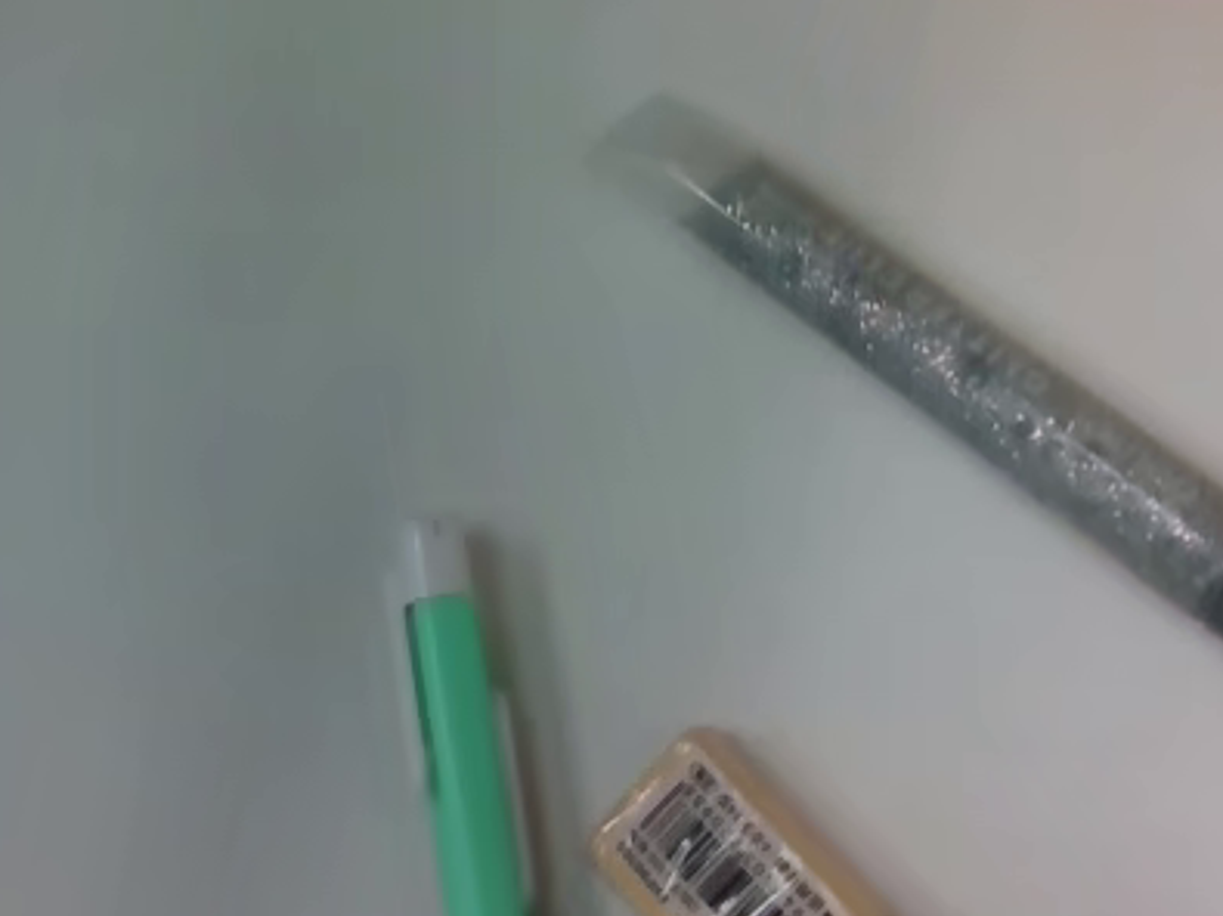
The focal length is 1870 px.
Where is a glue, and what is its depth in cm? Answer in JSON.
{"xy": [983, 382], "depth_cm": 22.7}
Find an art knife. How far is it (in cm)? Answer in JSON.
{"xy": [472, 799], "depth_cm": 24.4}
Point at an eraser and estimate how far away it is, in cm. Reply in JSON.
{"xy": [735, 898], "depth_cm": 22.7}
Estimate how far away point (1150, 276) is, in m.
0.23
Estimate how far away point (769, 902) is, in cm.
22.5
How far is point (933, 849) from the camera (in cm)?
22.8
